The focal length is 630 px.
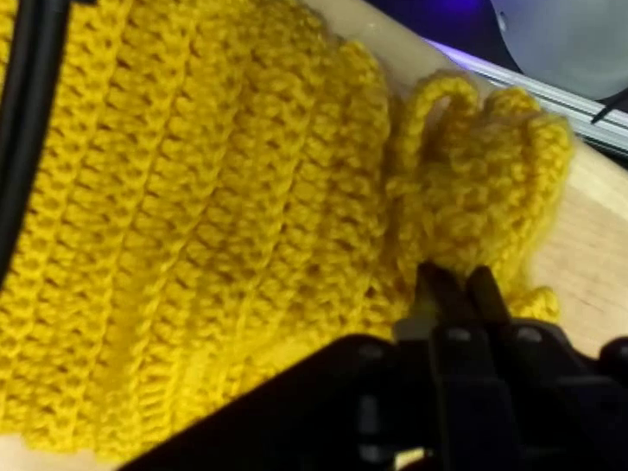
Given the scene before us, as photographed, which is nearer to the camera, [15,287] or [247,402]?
[247,402]

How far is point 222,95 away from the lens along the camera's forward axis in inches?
8.80

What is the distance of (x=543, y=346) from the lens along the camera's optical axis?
12.1 cm

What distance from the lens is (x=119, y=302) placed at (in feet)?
0.746

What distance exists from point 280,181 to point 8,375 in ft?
0.375

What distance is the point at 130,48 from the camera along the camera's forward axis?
0.219 meters

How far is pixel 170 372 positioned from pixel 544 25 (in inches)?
12.67

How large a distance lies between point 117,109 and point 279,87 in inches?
2.19

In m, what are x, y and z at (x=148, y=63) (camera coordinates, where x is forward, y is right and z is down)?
(0.220, -0.056, -0.059)

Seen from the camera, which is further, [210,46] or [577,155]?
[577,155]

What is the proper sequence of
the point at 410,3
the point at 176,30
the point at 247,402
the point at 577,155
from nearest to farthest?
1. the point at 247,402
2. the point at 176,30
3. the point at 577,155
4. the point at 410,3

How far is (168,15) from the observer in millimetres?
219

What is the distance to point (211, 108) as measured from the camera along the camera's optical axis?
223 millimetres

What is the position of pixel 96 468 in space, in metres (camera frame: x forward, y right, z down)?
(0.244, -0.082, 0.088)

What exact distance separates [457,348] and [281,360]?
0.398 feet

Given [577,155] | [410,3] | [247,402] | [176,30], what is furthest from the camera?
[410,3]

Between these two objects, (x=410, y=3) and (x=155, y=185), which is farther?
(x=410, y=3)

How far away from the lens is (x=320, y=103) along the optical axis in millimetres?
226

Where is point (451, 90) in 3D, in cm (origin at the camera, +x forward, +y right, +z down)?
(20.6, 4.5, -4.7)

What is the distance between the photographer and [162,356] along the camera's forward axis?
222mm

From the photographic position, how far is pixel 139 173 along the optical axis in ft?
0.734

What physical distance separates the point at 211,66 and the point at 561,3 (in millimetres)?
254
